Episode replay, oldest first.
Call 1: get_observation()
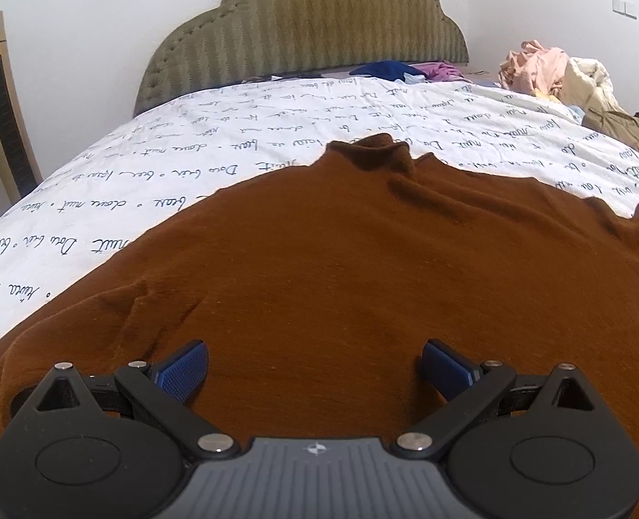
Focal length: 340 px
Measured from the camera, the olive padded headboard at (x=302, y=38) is 48.2 in away.
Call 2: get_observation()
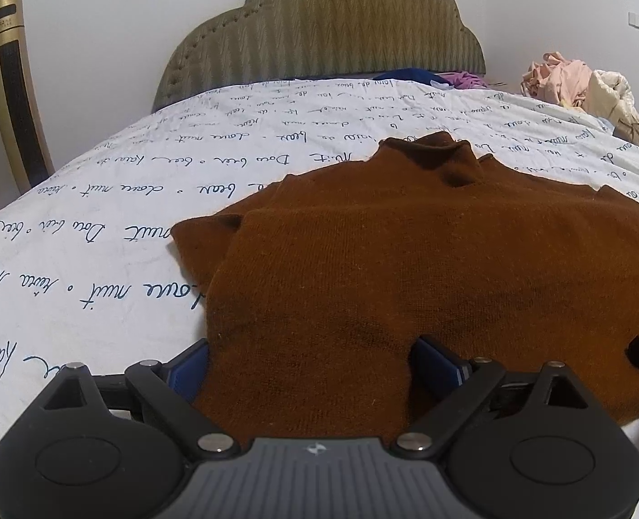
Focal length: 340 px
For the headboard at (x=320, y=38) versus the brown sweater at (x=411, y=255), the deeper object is the headboard.
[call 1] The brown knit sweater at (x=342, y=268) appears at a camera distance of 8.6 in.
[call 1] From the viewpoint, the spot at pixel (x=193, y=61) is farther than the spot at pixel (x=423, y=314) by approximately 32.8 in.
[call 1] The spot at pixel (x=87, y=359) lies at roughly 6.1 in from the camera.
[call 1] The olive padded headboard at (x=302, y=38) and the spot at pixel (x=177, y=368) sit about 58.5 in from each other.
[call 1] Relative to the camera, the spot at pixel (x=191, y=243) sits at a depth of 9.8 in.
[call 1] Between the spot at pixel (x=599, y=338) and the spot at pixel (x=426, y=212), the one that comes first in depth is the spot at pixel (x=599, y=338).
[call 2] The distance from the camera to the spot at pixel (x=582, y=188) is 11.0 in.
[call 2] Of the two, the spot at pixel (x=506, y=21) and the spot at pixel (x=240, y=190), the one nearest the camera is the spot at pixel (x=240, y=190).
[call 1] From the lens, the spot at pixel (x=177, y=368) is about 4.3 in away.
